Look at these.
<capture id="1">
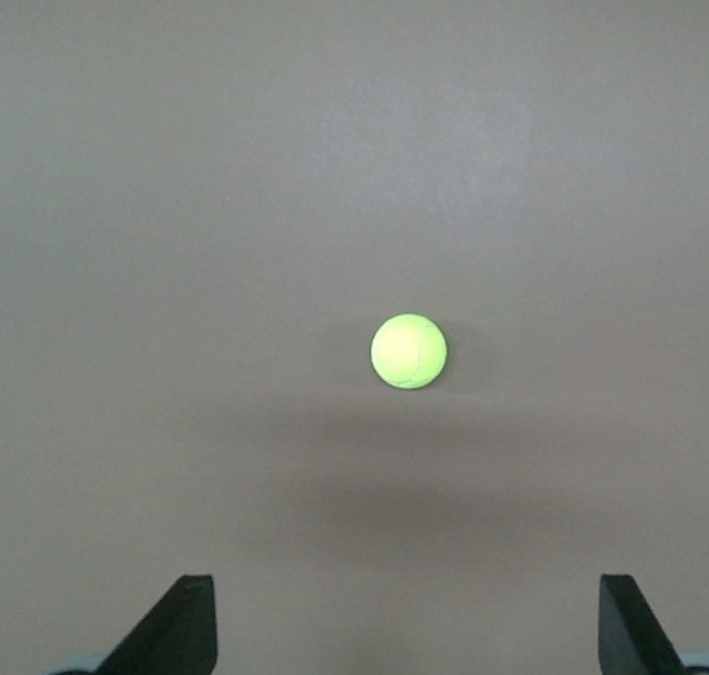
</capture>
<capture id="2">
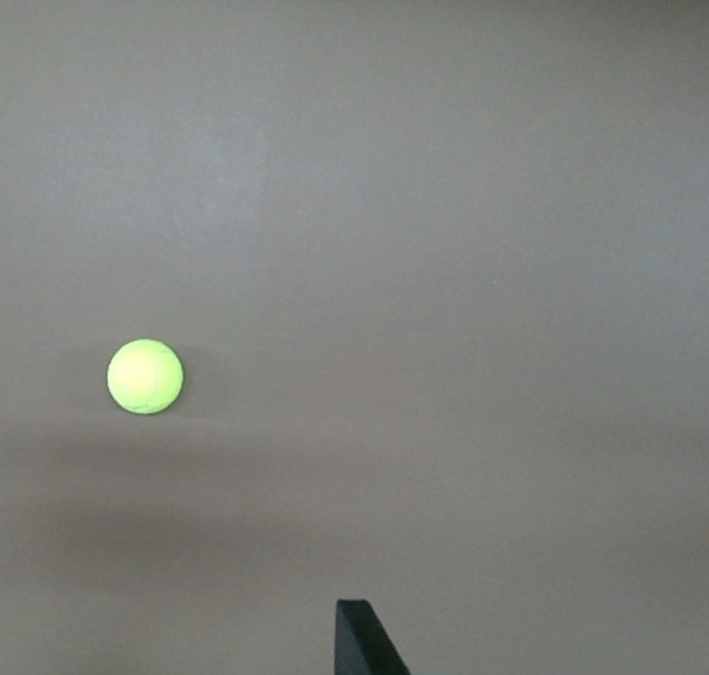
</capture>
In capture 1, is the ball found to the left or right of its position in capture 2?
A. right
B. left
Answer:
A
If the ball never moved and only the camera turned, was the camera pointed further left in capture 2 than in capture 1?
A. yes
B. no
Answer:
B
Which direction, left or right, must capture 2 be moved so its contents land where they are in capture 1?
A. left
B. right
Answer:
B
